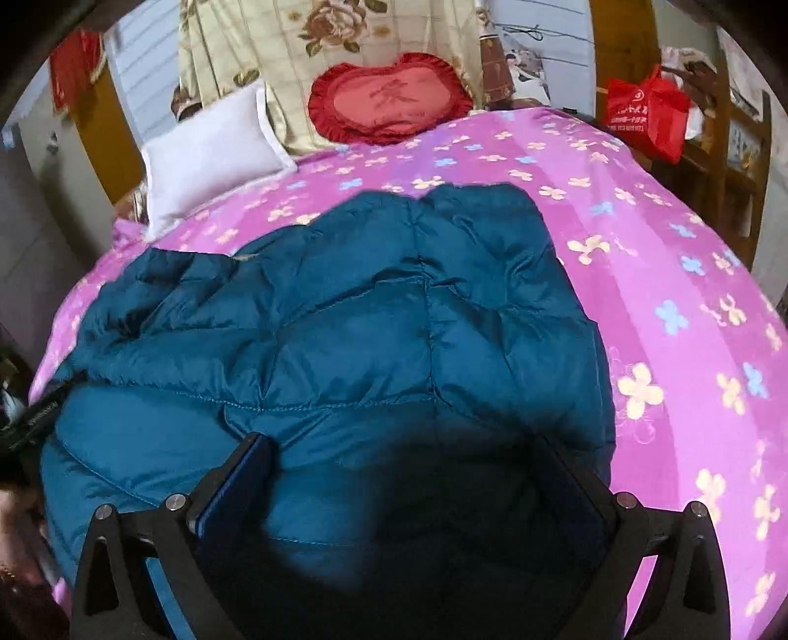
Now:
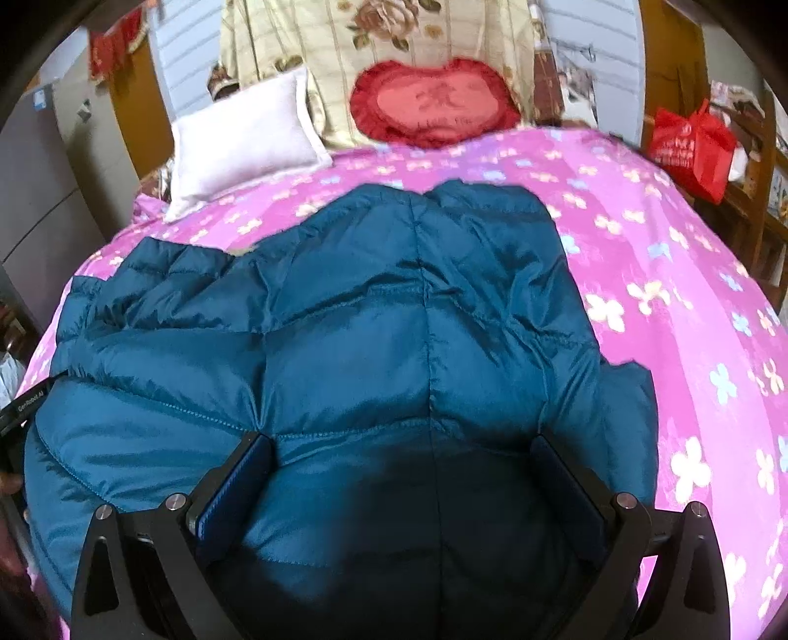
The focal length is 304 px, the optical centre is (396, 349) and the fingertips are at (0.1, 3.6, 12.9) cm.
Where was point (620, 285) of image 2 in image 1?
[561, 243]
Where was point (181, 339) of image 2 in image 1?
[195, 341]
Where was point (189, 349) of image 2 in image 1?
[202, 349]
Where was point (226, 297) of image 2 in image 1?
[236, 299]
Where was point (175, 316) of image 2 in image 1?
[188, 321]
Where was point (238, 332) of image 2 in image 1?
[248, 330]
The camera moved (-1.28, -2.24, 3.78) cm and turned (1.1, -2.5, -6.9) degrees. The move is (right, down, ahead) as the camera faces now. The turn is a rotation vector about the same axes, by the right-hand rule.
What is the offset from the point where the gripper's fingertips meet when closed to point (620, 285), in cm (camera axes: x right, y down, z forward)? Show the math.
Match in image 1: (561, 243)
Lens distortion: too large to triangulate
Depth ~ 20.4 cm
Right of the camera ~ 19.1 cm
Down from the camera ~ -5.4 cm
From the fingertips = (right, down, depth) - fingertips = (19.1, -5.4, 20.4) - (0.1, 3.6, 12.9) = (19.0, -9.0, 7.5) cm
Is that point where the fingertips would close? no
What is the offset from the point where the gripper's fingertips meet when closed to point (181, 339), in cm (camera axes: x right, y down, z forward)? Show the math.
Match in image 1: (195, 341)
Lens distortion: too large to triangulate
Depth ~ 14.1 cm
Right of the camera ~ -12.1 cm
Down from the camera ~ -0.5 cm
From the fingertips = (right, down, depth) - fingertips = (-12.1, -0.5, 14.1) - (0.1, 3.6, 12.9) = (-12.2, -4.1, 1.2) cm
Is that point where the fingertips would close? no
